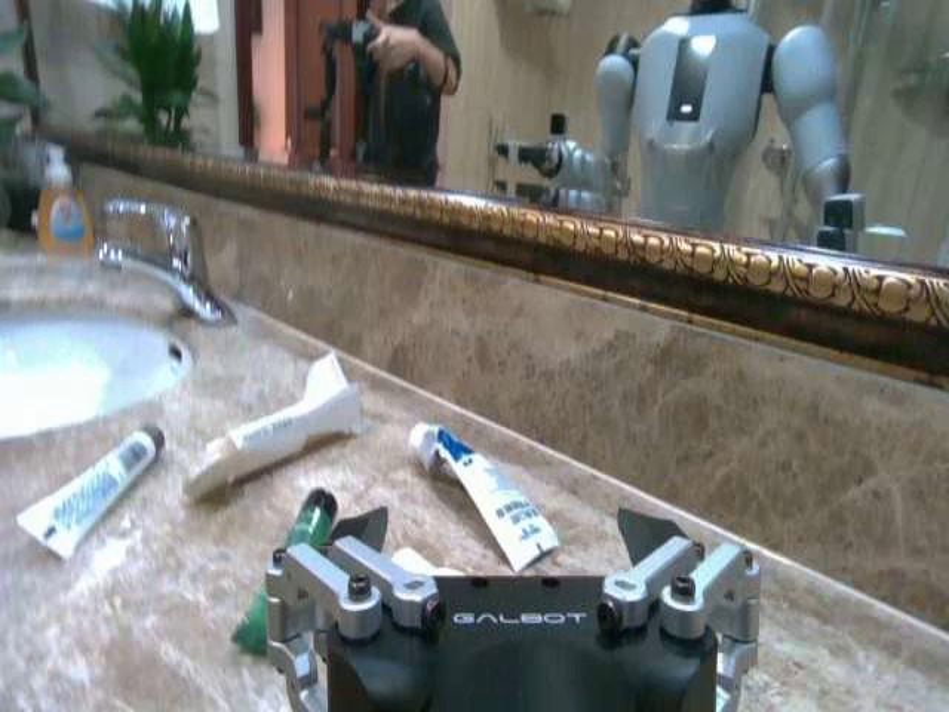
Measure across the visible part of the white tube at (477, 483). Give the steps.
Physical size ≈ 13.8 cm
Edge pixels: (424, 422), (541, 557)
Apparent size = √((541 − 424)² + (557 − 422)²) = 179 px
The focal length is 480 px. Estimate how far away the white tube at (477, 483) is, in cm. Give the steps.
Distance from the camera = focal length × physical size ÷ apparent size = 480 × 13.8 ÷ 179 = 37.0 cm
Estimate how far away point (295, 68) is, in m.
2.57
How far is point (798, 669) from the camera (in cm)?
28.9
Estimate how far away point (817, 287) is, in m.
0.33
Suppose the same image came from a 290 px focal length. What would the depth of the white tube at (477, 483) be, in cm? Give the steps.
Distance from the camera = focal length × physical size ÷ apparent size = 290 × 13.8 ÷ 179 = 22.4 cm
